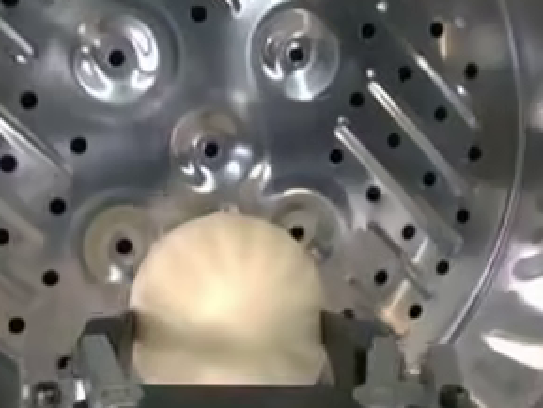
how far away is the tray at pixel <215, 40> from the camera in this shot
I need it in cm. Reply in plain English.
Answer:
The tray at pixel <215, 40> is at a depth of 24.0 centimeters.
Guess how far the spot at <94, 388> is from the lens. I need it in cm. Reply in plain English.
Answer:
Measured from the camera, the spot at <94, 388> is 14.8 centimeters away.
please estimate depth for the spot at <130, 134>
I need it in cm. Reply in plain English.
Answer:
The range from the camera to the spot at <130, 134> is 23.5 centimeters.
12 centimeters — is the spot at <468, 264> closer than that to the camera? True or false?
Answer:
False
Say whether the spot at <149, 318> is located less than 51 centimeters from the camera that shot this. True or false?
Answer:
True
